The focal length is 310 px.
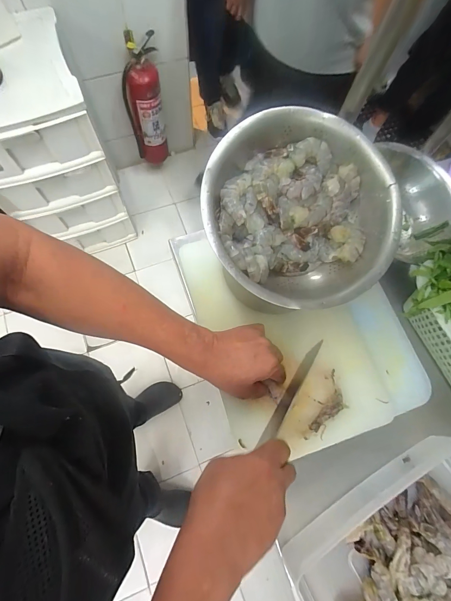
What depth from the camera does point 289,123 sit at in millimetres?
422

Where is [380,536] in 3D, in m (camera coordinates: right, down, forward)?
(0.230, 0.350, 0.460)

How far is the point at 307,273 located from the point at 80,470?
36.7cm

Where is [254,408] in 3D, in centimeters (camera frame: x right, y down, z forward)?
(4.6, 17.3, 49.7)

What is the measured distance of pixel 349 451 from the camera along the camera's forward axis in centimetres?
54.6

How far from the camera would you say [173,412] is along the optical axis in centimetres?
129.7

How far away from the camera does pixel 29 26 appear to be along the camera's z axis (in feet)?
3.155

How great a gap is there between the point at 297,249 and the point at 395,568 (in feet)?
1.523

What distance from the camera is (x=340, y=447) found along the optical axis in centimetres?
55.6

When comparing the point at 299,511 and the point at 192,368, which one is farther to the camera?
the point at 299,511

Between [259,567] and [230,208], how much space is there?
1.140 meters

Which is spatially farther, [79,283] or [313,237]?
[313,237]

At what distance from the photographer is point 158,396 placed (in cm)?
124.7

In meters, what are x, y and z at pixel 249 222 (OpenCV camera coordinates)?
(0.033, -0.108, 0.430)

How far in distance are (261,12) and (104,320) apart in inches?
39.60

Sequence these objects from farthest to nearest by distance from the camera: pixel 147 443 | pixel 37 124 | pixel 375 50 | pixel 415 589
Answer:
1. pixel 147 443
2. pixel 37 124
3. pixel 415 589
4. pixel 375 50

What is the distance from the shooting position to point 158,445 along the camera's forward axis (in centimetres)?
124.3

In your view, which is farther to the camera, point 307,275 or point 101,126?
point 101,126

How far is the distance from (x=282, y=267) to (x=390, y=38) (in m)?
0.277

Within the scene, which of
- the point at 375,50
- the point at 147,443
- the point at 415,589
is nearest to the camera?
the point at 375,50

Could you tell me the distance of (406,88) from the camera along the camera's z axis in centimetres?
141.1

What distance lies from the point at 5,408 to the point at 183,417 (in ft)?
3.754

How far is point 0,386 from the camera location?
0.231 meters
